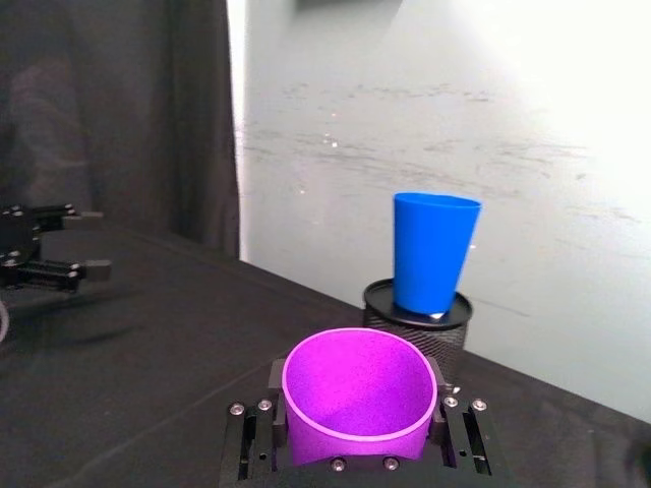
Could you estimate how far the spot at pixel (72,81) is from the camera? 28.4 inches
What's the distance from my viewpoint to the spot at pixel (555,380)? 25.4 inches
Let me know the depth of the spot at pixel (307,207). 36.9 inches
